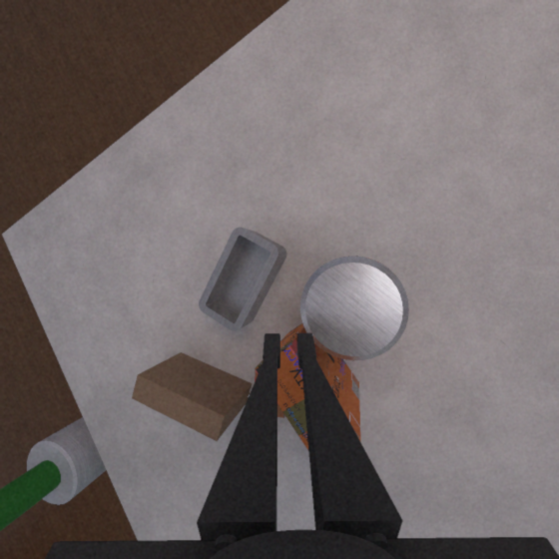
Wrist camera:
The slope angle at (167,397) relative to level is 0°.
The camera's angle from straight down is 15°.
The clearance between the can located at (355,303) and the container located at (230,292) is 4.6 centimeters.
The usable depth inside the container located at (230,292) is 2.7 centimeters.
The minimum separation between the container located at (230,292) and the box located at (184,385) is 6.3 centimeters.
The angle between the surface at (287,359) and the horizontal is 0°.
